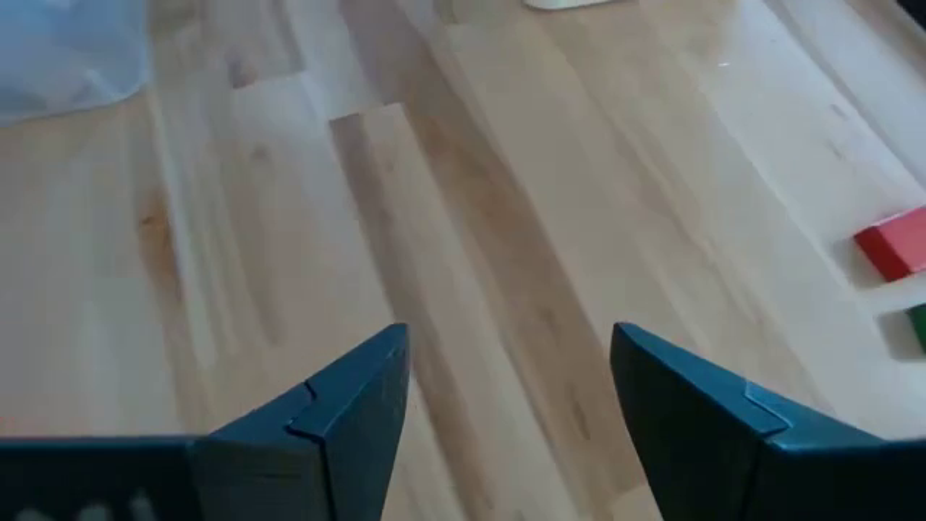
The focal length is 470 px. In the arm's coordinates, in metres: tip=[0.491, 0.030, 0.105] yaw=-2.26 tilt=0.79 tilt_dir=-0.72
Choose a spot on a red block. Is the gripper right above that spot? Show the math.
Red block: at (891, 240)
Going straight down, the gripper lands at: (490, 407)
Error right in the image ≈ 0.210 m
Error up in the image ≈ 0.082 m
Image right, in the arm's axes = (cos(yaw), sin(yaw)) = (cos(-2.26), sin(-2.26)) = (-0.636, -0.772)
Image up, in the arm's axes = (-sin(yaw), cos(yaw)) = (0.772, -0.636)
Move = error right · image right + error up · image up = 0.210 · (-0.636, -0.772) + 0.082 · (0.772, -0.636) = (-0.070, -0.214) m
New position = tip + move = (0.491, 0.030) + (-0.070, -0.214) = (0.421, -0.184) m
Length of the move = √((-0.070)² + (-0.214)²) = 0.225 m
Lined up (within 0.02 m)? 0.225 ≥ 0.02, so no
